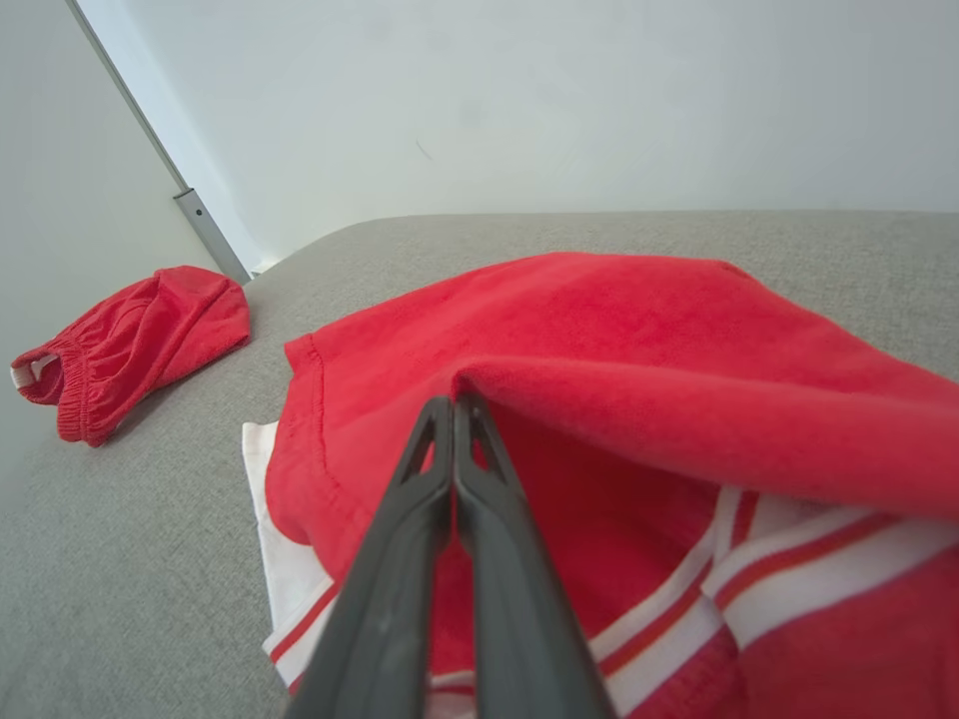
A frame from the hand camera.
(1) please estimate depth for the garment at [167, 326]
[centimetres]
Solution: about 33.1cm
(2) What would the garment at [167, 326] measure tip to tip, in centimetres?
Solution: about 13.6cm
